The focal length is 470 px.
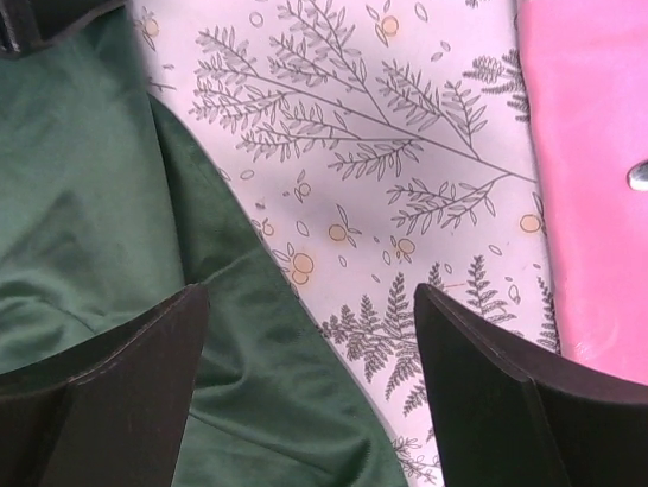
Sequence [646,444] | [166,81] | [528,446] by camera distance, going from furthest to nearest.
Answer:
[166,81]
[528,446]
[646,444]

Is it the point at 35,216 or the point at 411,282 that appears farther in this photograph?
the point at 35,216

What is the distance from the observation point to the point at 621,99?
187mm

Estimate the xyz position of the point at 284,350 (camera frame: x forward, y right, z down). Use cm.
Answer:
(25.2, -2.2, 5.8)

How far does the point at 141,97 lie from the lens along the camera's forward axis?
0.235 metres

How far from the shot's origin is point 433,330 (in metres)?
0.127

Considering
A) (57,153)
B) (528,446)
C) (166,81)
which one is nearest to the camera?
(528,446)

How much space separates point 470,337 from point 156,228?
0.197 meters

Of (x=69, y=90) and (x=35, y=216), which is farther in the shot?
(x=35, y=216)

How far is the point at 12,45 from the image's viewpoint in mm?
148

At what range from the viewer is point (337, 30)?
20.8 centimetres

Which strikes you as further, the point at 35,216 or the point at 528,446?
the point at 35,216

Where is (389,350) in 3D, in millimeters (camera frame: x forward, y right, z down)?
(239, 33, 54)

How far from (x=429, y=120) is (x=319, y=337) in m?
0.121

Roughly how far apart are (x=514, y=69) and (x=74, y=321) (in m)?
0.274

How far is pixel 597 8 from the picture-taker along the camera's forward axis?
0.584 feet

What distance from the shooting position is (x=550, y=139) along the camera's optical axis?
19.6cm

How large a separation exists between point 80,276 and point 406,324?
18.9 centimetres

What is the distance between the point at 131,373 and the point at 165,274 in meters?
0.175

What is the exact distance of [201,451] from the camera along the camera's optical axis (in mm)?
280

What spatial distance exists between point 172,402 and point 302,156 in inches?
5.51

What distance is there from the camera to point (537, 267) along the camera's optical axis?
214 millimetres

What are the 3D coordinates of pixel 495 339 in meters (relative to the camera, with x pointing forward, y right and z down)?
(0.098, 0.036, 0.020)
